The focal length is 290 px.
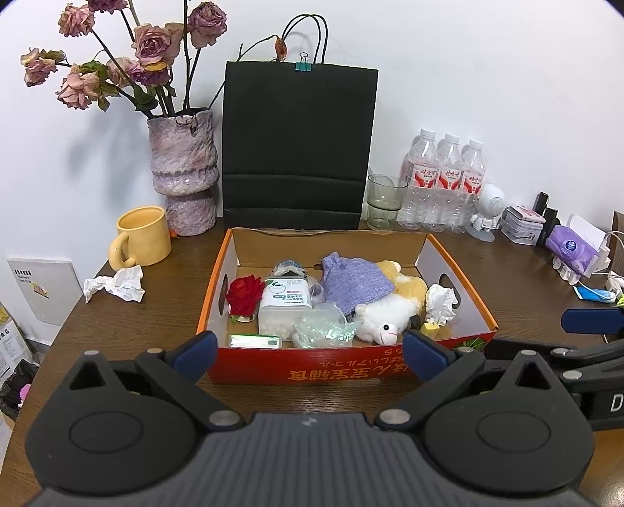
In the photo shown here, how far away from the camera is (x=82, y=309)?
36.1 cm

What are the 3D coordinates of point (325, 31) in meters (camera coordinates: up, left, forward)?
(0.438, -0.028, 0.428)

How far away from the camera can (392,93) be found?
1.709 feet

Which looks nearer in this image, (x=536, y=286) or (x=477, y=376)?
(x=477, y=376)

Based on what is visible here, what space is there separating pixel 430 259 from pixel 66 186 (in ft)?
2.97

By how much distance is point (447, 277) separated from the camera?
0.41 m

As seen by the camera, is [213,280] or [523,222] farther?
[523,222]

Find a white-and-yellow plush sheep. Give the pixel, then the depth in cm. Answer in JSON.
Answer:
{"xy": [390, 312], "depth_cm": 34.5}

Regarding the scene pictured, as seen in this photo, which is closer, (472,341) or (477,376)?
(477,376)

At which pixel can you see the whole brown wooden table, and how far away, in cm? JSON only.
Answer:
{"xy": [164, 312], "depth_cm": 38.3}

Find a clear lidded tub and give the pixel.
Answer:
(284, 310)

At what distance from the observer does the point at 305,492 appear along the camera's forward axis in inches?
1.51

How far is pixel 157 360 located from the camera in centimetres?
8.4

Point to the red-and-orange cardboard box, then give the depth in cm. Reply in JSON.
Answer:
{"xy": [347, 373], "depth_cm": 29.6}

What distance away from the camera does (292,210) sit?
1.757ft

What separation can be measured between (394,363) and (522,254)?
1.829 feet

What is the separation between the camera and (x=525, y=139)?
56.1 centimetres

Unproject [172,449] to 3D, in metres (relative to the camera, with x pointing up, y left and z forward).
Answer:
(-0.038, 0.028, 0.045)

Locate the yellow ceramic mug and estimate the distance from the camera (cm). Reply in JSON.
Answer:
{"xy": [141, 236], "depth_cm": 43.5}

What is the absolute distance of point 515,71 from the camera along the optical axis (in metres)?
0.46

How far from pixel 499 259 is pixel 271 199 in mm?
517

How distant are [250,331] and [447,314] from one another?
0.25 meters

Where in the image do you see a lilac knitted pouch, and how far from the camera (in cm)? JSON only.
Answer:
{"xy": [357, 285], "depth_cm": 38.0}
